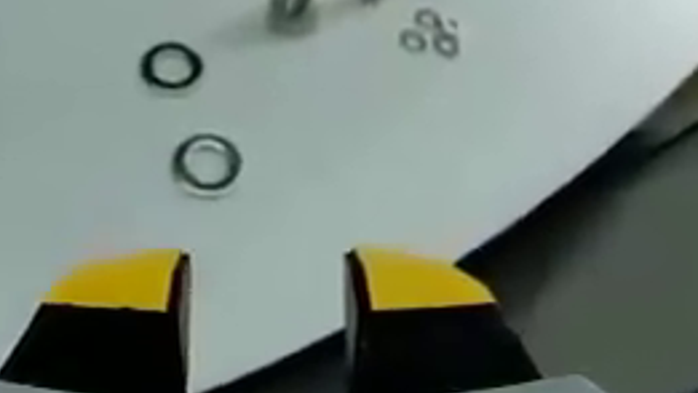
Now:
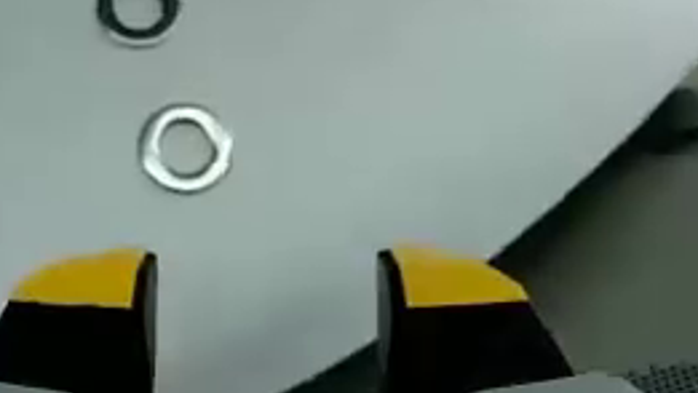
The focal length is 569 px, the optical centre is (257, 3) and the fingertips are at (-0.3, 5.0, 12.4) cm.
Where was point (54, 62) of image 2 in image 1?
[95, 110]
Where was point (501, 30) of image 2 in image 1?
[469, 84]
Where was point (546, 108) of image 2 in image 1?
[511, 142]
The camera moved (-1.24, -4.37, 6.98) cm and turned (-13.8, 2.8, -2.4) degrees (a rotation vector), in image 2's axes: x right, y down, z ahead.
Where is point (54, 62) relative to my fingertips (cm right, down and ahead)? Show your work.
Match in image 1: (95, 110)
Lens distortion: small
With the camera's turn undone = (95, 110) rotated by (13.8, -2.8, 2.4) degrees = (65, -35)
Disparity in y = -35 − 62 = -97 px
Pixels from centre = -35 − 3 = -38 px
Depth = (focal length × move down − pixels from centre × move ahead) / disparity = (569 × (-4.37) − (-38) × 6.98) / (-97) = (-2486.53 − (-265.24)) / (-97) = -2221.29 / (-97) = 22.9 cm
Right of the camera ≈ -8.6 cm
Down from the camera ≈ 2.5 cm
From the fingertips = (right, down, depth) − fingertips = (-8.6, 2.5, 22.9) − (-0.3, 5.0, 12.4) = (-8.3, -2.5, 10.5) cm
Between the fingers? no
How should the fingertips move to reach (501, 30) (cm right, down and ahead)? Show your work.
Match in image 1: (469, 84)
Lens distortion: noticeable, but triangulation still works here
With the camera's turn undone = (469, 84) rotated by (13.8, -2.8, 2.4) degrees = (436, -46)
Disparity in y = -46 − 30 = -76 px
Pixels from centre = -46 − 3 = -49 px
Depth = (focal length × move down − pixels from centre × move ahead) / disparity = (569 × (-4.37) − (-49) × 6.98) / (-76) = (-2486.53 − (-342.02)) / (-76) = -2144.51 / (-76) = 28.2 cm
Right of the camera ≈ 13.0 cm
Down from the camera ≈ 1.5 cm
From the fingertips = (right, down, depth) − fingertips = (13.0, 1.5, 28.2) − (-0.3, 5.0, 12.4) = (13.3, -3.5, 15.8) cm
Between the fingers? no
